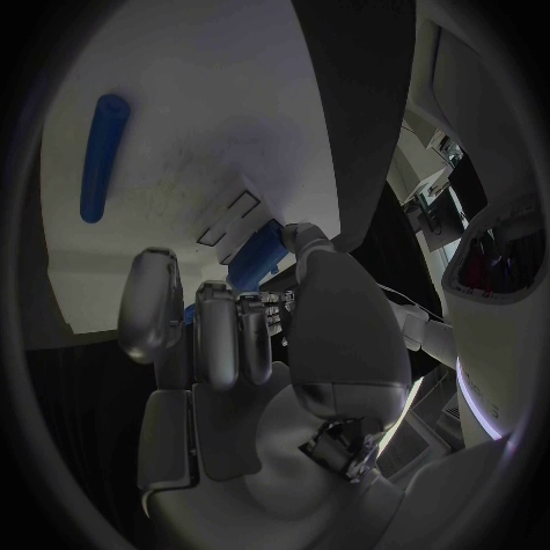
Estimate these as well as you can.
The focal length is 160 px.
**Question:** depth of the board at (206, 148)
[A] 4.2 inches
[B] 6.5 inches
[C] 1.7 inches
[D] 2.7 inches
**Answer:** D

**Question:** Can you tell if the point at (303, 117) is more than 2 inches away from the camera?
[A] Yes
[B] No
**Answer:** A

**Question:** how far apart the point at (313, 101) and the board at (206, 148)
[A] 2.5 inches
[B] 1.7 inches
[C] 3.7 inches
**Answer:** A

**Question:** Identify the one closer to the camera: the point at (395, 242) or the point at (269, 108).
[A] the point at (395, 242)
[B] the point at (269, 108)
**Answer:** B

